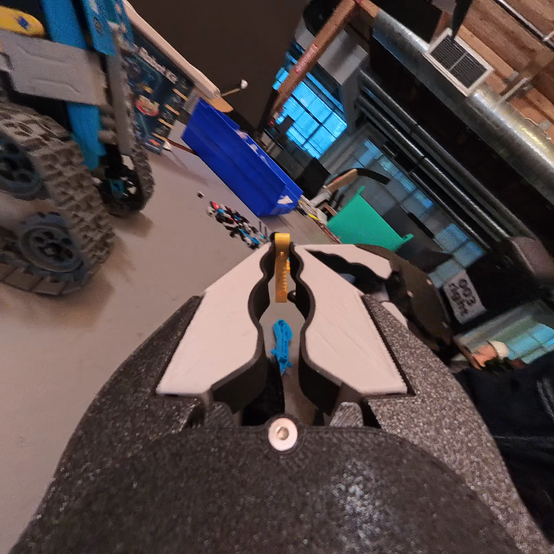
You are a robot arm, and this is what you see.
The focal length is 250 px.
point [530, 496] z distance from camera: 247 millimetres
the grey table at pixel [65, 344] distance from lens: 149 millimetres
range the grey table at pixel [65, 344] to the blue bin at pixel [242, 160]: 518 millimetres
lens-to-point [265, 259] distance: 117 millimetres
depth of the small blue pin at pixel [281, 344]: 279 millimetres
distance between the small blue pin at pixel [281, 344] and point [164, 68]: 406 millimetres
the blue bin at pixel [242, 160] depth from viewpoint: 568 millimetres
